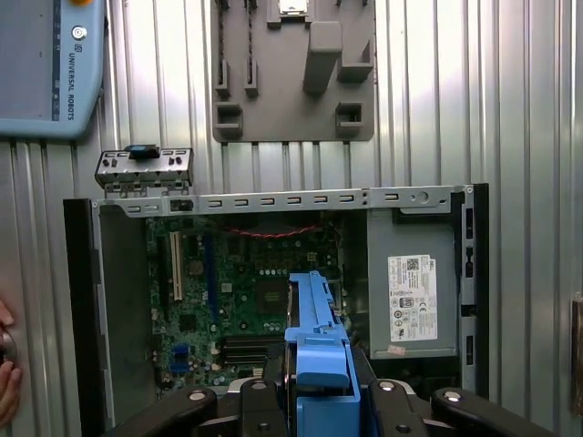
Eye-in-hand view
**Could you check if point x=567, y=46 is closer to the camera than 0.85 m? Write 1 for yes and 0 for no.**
1

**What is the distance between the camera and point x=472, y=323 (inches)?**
12.3 in

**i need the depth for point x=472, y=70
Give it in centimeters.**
46.5 cm

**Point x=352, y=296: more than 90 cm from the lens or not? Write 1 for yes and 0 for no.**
0

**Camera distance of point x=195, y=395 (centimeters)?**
10.3 cm

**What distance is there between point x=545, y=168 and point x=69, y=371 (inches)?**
27.5 in

